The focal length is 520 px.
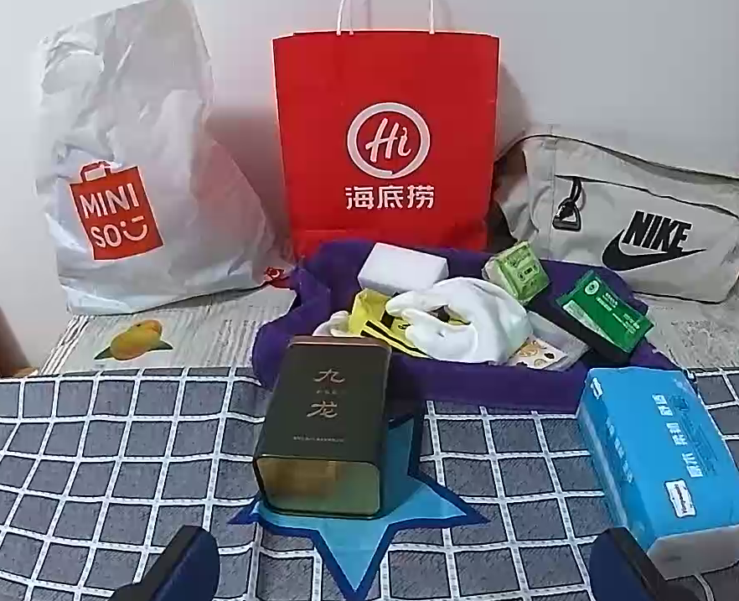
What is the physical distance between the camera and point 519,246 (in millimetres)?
532

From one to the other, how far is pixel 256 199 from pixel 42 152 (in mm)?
248

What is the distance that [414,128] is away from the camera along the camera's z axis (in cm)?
52.1

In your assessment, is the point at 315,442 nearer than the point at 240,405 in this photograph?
Yes

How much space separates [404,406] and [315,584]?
6.68 inches

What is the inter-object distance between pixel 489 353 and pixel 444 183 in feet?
0.77

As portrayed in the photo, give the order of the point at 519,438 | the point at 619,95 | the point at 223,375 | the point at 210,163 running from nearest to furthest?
the point at 519,438
the point at 223,375
the point at 210,163
the point at 619,95

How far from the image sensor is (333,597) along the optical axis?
268 mm

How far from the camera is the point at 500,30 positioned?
582 mm

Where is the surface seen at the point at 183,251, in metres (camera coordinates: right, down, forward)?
(-0.188, -0.054, 0.500)

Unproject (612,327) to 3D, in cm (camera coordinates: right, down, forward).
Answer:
(23.7, 2.0, 46.6)

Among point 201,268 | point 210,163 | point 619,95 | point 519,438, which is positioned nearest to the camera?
point 519,438

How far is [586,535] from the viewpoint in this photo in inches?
11.84

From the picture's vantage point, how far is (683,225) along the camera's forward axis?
0.53m

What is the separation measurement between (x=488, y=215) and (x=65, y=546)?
53.1 centimetres

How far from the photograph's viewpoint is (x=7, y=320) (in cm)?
72.9

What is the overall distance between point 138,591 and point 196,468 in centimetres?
29.8

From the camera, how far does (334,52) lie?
0.48 meters

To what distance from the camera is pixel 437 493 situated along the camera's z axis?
336 mm

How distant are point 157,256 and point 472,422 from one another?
1.125ft

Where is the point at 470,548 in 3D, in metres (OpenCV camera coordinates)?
(0.064, 0.157, 0.297)

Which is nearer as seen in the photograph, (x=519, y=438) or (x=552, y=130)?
(x=519, y=438)

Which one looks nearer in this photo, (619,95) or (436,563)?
(436,563)
